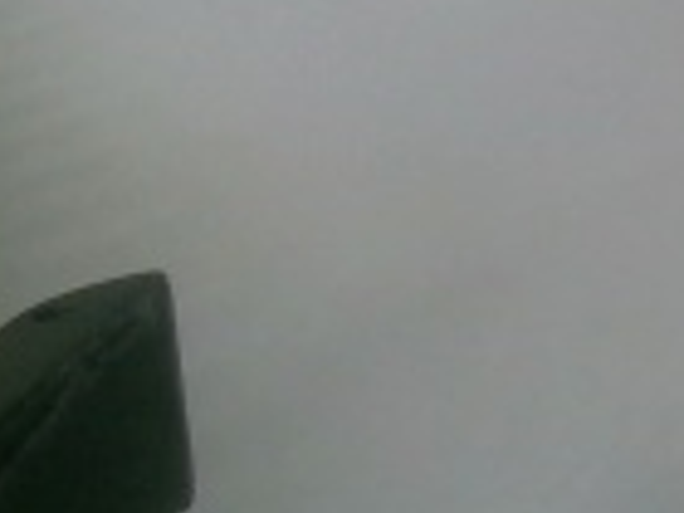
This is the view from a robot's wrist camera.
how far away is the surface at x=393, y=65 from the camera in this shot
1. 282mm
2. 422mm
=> 1
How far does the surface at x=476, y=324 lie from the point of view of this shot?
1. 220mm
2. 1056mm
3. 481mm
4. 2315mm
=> 1
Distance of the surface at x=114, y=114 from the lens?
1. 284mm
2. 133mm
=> 1
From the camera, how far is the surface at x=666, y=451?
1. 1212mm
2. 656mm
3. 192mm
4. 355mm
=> 3
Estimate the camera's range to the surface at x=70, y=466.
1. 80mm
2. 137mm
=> 1
